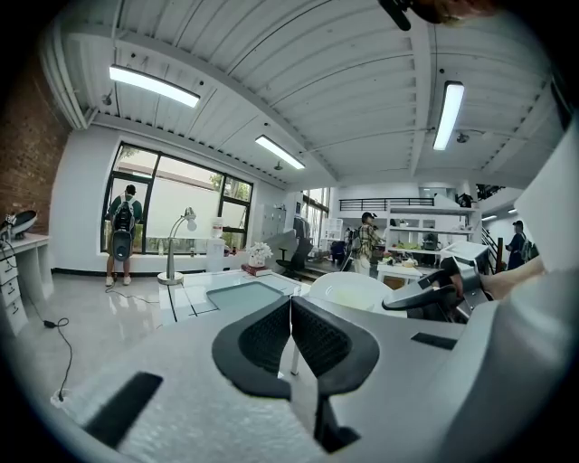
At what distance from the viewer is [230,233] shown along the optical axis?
3654mm

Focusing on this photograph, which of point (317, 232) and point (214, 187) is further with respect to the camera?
point (317, 232)

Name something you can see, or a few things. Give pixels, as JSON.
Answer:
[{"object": "plate", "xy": [348, 292]}]

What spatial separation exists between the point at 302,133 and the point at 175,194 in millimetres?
2941

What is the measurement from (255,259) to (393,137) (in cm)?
281.7

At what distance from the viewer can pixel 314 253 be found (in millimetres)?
4366

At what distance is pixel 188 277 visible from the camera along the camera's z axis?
723mm

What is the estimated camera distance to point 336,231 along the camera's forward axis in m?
5.524

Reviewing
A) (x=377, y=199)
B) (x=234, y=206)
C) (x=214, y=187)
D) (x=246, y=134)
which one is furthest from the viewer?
(x=377, y=199)

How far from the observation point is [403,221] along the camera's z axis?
88.74 inches

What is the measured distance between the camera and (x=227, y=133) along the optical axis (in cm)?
218.1

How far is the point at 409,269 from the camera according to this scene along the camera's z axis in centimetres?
161.6

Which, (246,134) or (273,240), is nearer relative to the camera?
(246,134)

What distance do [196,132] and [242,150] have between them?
3.515ft

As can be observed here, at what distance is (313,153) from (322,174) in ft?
4.020

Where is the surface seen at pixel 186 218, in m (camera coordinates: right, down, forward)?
(-0.507, -0.056, 0.584)

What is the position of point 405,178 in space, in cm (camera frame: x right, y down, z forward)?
(278.7, -122.5, 256.3)

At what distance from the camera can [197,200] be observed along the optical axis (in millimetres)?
2888
